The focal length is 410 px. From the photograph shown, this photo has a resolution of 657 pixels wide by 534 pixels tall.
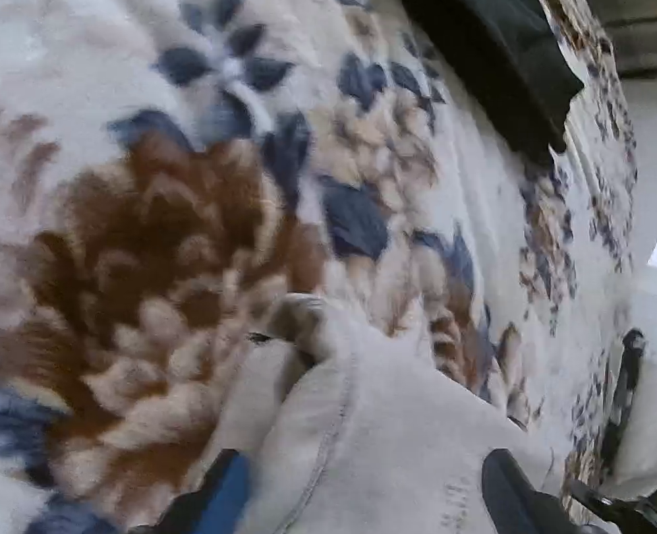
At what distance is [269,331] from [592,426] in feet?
1.995

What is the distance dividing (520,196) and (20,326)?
1.280 feet

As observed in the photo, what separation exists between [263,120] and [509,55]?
0.232 m

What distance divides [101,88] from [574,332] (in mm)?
531

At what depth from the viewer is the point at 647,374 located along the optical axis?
55.8cm

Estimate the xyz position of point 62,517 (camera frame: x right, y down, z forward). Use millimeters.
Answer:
(-93, 76, 93)

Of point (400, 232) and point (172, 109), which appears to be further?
point (400, 232)

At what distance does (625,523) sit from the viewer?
232mm

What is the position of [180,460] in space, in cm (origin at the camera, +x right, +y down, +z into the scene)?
(-5.6, 6.8, 12.8)

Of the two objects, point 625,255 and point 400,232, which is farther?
point 625,255

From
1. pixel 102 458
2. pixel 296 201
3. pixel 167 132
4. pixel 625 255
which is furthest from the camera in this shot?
pixel 625 255

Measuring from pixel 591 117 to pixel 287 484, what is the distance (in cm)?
71.9

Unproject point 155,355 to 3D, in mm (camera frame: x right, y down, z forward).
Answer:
(-61, 29, 130)

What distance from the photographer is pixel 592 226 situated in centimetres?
50.8

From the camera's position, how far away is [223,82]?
0.159m

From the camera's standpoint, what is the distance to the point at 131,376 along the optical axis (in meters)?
0.123

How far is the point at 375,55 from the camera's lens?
0.742 feet

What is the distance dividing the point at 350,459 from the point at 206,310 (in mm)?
76

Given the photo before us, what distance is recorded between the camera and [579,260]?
461 mm

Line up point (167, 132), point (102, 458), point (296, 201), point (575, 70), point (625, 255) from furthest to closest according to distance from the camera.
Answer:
1. point (625, 255)
2. point (575, 70)
3. point (296, 201)
4. point (167, 132)
5. point (102, 458)

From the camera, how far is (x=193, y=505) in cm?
7.9

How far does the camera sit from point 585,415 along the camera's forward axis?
18.81 inches

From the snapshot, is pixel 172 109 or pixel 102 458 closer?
pixel 102 458
